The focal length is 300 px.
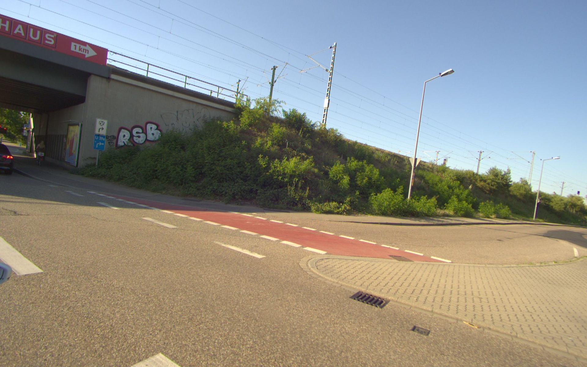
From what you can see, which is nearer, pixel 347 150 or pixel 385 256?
pixel 385 256

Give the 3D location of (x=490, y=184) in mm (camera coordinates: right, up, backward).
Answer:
(30316, 1015, -46805)

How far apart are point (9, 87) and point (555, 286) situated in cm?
3084

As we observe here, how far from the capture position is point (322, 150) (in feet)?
81.8

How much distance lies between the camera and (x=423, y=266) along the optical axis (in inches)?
285

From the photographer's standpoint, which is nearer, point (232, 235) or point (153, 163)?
point (232, 235)

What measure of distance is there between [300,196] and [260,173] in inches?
111

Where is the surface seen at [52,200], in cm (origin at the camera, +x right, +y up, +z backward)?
(-752, -26, -937)

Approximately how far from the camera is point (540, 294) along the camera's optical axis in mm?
6043

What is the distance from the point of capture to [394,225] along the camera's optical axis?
1457 cm

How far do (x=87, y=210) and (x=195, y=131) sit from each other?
46.9 feet

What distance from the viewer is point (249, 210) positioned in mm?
13382

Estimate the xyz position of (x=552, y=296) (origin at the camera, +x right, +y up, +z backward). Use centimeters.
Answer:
(514, -200, -601)

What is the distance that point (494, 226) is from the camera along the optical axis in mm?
21866

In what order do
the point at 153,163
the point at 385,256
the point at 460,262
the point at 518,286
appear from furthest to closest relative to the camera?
1. the point at 153,163
2. the point at 460,262
3. the point at 385,256
4. the point at 518,286

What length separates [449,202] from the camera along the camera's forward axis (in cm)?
2940

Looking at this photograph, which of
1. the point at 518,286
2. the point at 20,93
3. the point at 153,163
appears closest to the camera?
the point at 518,286

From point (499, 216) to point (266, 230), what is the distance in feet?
108

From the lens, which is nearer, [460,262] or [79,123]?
[460,262]

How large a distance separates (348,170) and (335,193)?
13.5 feet

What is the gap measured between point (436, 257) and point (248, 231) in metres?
5.43

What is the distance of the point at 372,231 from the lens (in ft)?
38.6

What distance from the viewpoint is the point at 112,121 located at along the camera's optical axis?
778 inches
